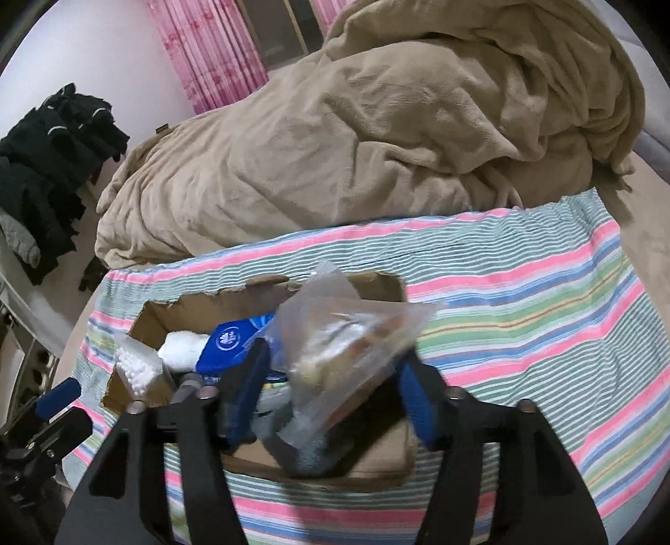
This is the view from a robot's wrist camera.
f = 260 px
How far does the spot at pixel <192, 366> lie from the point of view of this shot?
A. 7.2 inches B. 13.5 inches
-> A. 7.2 inches
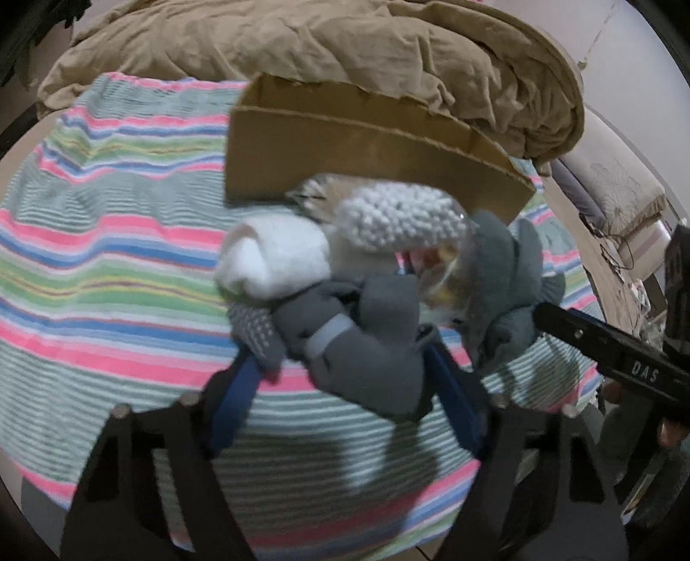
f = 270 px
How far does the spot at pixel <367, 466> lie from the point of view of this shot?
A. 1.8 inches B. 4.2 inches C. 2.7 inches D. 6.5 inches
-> B. 4.2 inches
